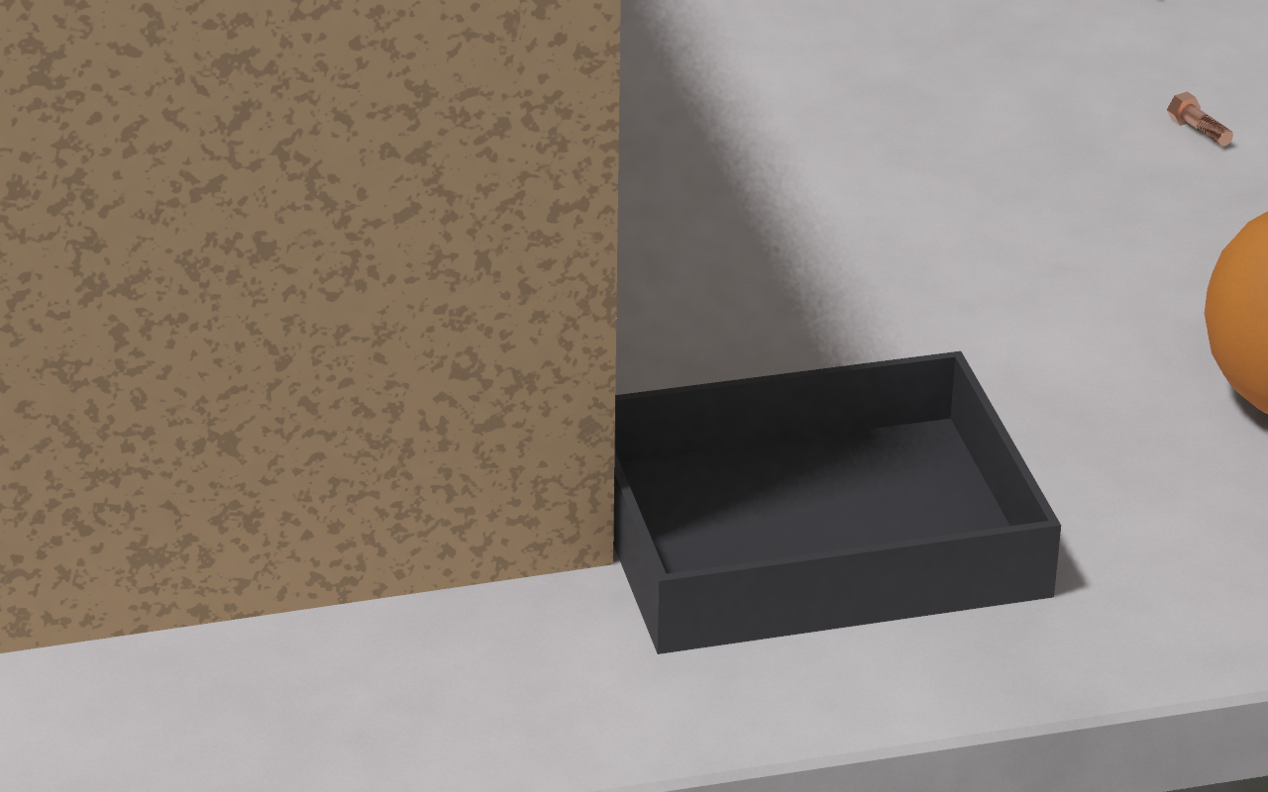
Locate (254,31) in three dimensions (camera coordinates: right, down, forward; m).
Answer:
(-0.091, -0.088, 0.861)

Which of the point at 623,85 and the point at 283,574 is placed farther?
the point at 623,85

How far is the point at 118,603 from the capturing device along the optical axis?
94.6 cm

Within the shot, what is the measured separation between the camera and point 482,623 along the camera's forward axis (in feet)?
3.146

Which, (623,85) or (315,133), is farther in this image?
(623,85)

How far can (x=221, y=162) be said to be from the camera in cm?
87.9

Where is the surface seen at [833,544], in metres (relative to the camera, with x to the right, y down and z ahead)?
(0.055, 0.041, 0.985)

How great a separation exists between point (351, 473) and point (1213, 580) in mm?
237

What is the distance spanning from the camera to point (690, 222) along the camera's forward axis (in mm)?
1128

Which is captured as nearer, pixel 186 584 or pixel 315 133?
pixel 315 133

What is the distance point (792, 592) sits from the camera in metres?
0.948

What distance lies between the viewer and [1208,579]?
0.979 m

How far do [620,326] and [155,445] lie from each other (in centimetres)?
20.0

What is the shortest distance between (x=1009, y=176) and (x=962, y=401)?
0.500 feet

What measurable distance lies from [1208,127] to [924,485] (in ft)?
0.732

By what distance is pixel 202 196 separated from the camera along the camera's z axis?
2.898 ft

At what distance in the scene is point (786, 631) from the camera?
0.955 m
